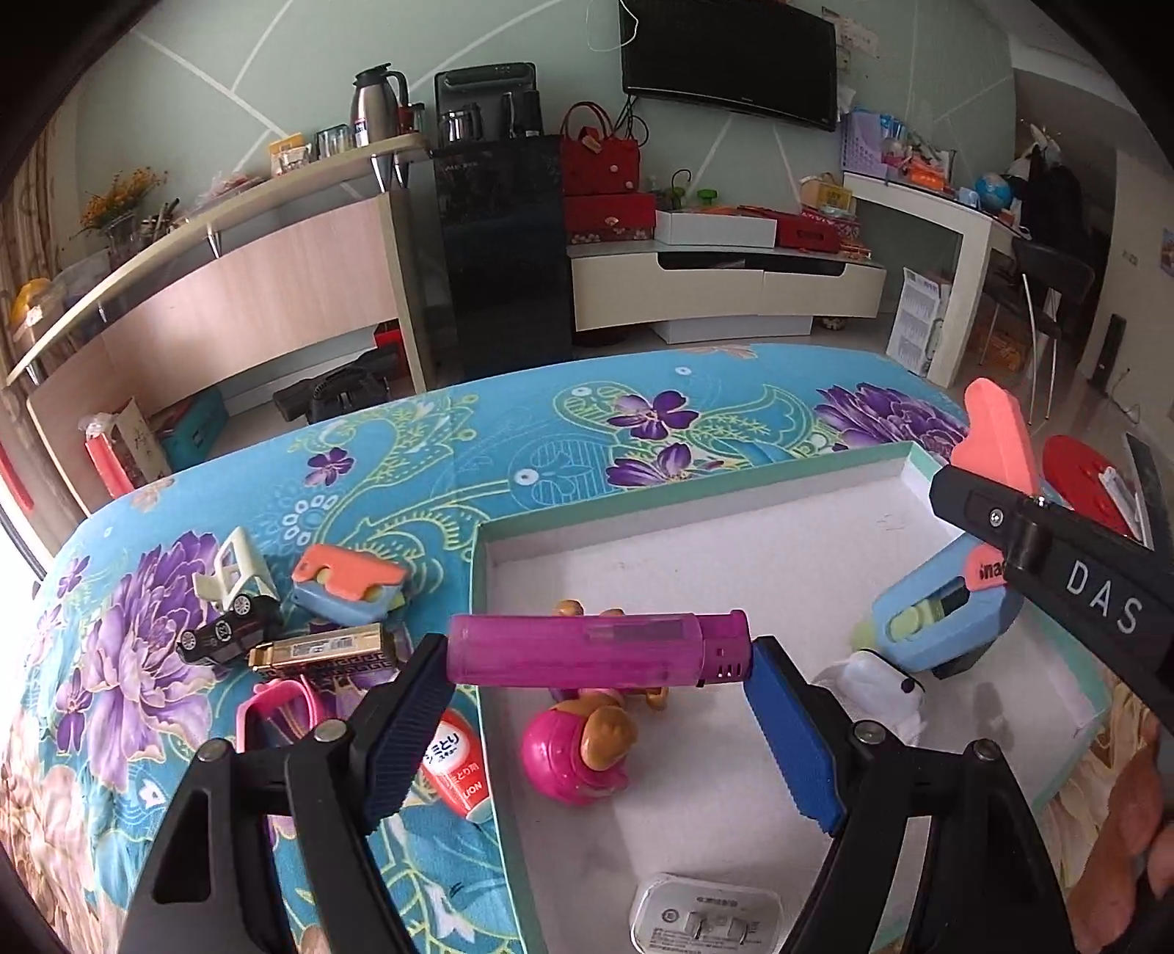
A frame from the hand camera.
### After exchanging the positions of the black toy car and the pink lighter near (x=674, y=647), would the camera see the pink lighter as the nearer of the two?
no

### Is it true that the black toy car is closer to the camera than the pink lighter?
no

### In standard pixel coordinates, does the black toy car have a larger x-coordinate than the pink lighter?
no

### If I drag the pink lighter straight toward the black toy car, which way does it move in the image, right or left?
left

### If the two vertical halves of the frame changed places, would the part of the teal floral cloth near (x=401, y=481) be found to the right of the centre line?
yes

